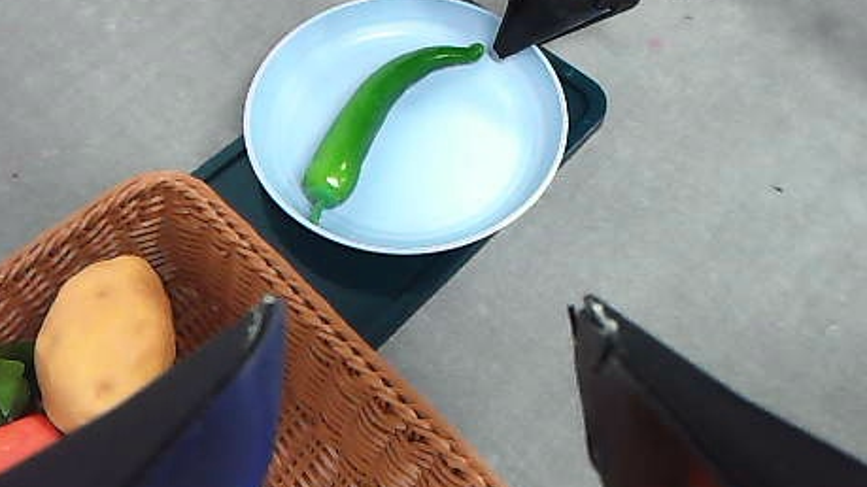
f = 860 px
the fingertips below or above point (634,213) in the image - Below.
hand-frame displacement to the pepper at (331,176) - Left: 2 inches, down: 5 inches, forward: 14 inches.
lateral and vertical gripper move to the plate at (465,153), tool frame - Right: 1 inch, down: 5 inches.
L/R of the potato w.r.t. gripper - Left.
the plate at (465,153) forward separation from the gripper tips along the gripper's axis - 16 inches.
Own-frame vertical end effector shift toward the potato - Down.
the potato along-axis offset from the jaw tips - 9 inches.
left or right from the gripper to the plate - Right.
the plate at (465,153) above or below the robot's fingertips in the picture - Above.
